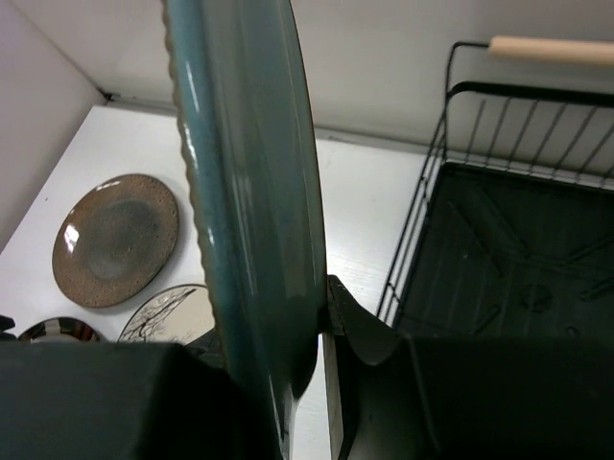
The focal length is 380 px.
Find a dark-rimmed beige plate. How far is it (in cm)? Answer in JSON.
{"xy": [116, 239], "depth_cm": 65.1}
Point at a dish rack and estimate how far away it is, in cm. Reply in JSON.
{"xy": [504, 254], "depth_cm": 47.2}
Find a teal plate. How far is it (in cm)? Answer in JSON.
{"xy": [242, 98], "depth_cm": 7.1}
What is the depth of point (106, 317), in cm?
60.1
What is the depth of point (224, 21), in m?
0.067
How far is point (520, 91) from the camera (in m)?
0.385
